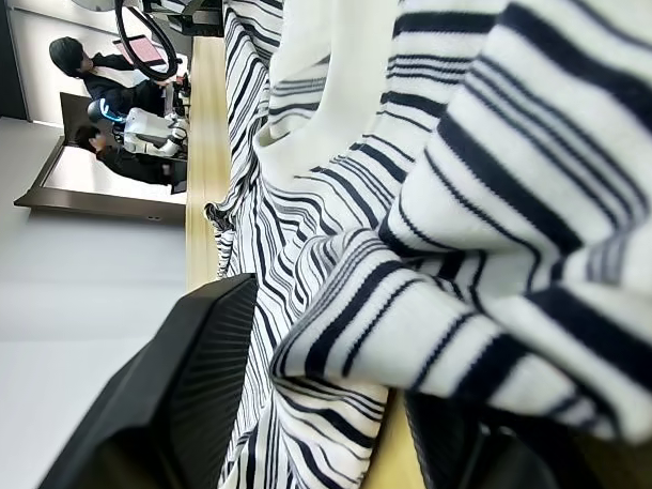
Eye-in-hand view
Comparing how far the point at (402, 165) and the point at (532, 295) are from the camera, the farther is the point at (402, 165).
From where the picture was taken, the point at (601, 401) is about 1.9 in away.
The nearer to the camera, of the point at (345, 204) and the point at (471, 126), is the point at (471, 126).
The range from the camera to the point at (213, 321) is 2.7 in.
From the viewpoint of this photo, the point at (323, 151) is 4.8 in away.
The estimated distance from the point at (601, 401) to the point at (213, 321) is 2.8 in.
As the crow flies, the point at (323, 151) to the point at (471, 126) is 2.4 in.
